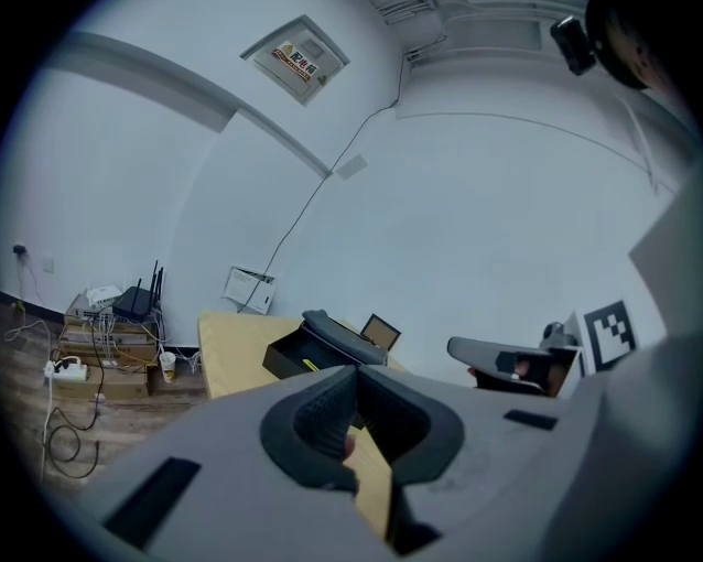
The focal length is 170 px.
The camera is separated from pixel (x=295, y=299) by 102 cm.
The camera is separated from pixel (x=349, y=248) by 87 cm.
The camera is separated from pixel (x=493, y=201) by 52 cm.
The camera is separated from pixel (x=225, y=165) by 60 cm.
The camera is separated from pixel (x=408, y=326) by 64 cm.
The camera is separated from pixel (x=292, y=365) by 28 cm.
